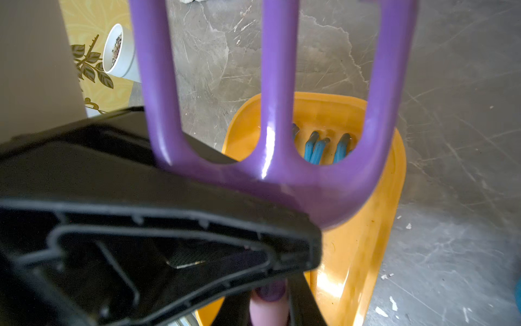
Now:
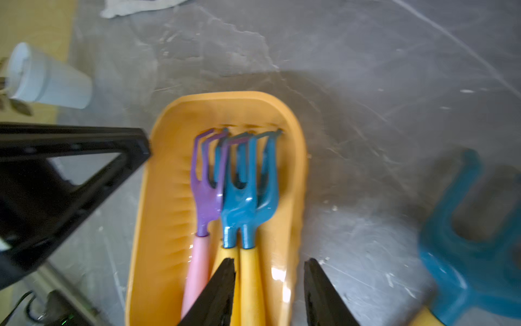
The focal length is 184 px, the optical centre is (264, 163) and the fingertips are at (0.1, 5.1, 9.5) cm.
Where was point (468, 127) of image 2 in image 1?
out of view
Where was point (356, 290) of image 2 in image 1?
[421, 314]
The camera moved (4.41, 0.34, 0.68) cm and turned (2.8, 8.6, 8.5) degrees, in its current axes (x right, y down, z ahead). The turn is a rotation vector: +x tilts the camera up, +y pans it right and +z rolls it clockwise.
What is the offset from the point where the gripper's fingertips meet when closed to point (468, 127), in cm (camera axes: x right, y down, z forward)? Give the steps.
Match in image 1: out of view, so can't triangulate
Depth ≈ 14.0 cm
Right of the camera ≈ 15.6 cm
Down from the camera ≈ -2.6 cm
Offset = (right, down, depth) - fingertips = (15.6, -2.6, 14.0) - (0.1, 5.1, 9.5) = (15.5, -7.7, 4.5) cm
Is that point where the fingertips would close? no
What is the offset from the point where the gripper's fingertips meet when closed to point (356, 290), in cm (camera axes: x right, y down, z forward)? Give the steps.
Match in image 1: (421, 314)
Lens distortion: small
Corrected for the turn = (421, 314) rotated by (-2.8, -8.6, -8.5) degrees = (402, 290)
Parallax in x = 402 - 356 = 46 px
Pixels from centre = 402 - 264 = 138 px
Depth = (focal length · move right - pixels from centre · move ahead) / parallax = (184 · 4.41 - 138 · 0.68) / 46 = (811.44 - 93.84) / 46 = 717.6 / 46 = 15.6 cm
Right of the camera ≈ 7.8 cm
Down from the camera ≈ 10.1 cm
Offset = (right, down, depth) - fingertips = (7.8, 10.1, 15.6) - (0.1, 5.1, 9.5) = (7.7, 5.0, 6.1) cm
Is that point where the fingertips would close? no
